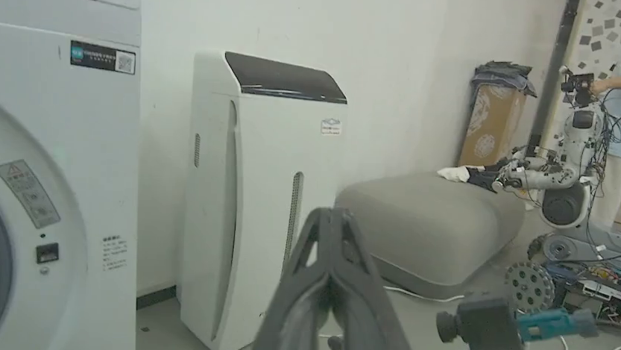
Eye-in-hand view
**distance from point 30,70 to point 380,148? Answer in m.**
1.446

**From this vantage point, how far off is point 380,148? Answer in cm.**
168.3

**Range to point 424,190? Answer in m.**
1.503

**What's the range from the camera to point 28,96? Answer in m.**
0.369

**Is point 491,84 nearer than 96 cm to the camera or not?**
No

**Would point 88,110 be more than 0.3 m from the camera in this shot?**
Yes

